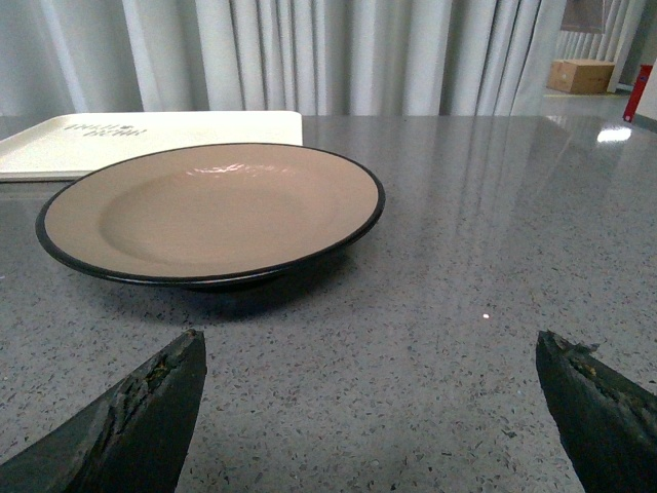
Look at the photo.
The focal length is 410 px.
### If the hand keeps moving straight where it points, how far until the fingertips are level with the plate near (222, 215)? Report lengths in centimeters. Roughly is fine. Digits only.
22

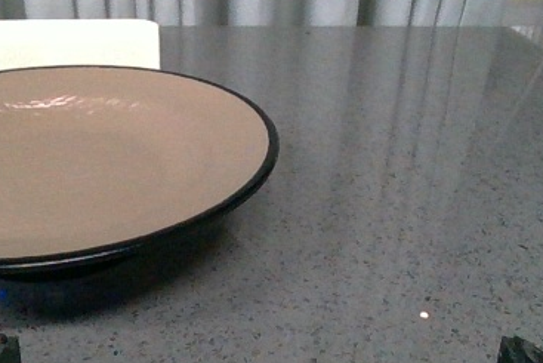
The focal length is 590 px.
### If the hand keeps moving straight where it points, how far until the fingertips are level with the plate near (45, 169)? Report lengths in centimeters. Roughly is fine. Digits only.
22

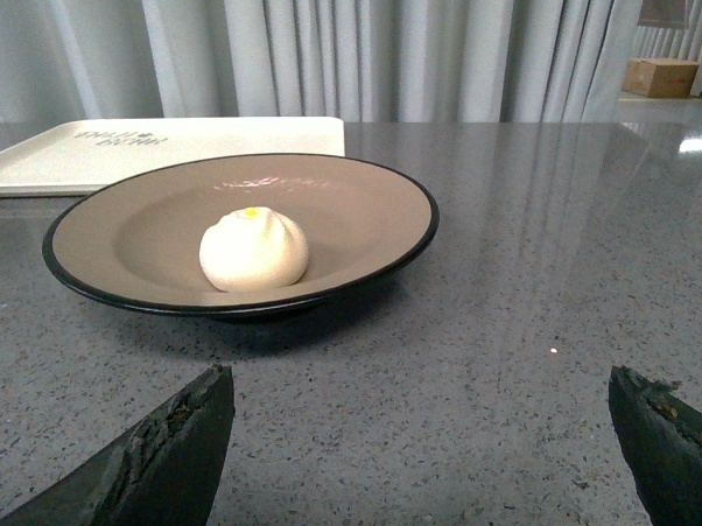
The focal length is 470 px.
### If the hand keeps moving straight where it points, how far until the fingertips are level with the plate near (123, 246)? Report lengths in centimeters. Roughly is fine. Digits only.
18

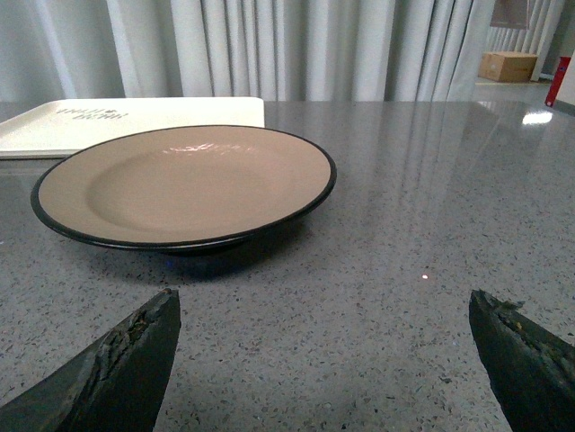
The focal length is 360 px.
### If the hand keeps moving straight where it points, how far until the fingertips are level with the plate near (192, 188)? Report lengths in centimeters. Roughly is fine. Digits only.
22

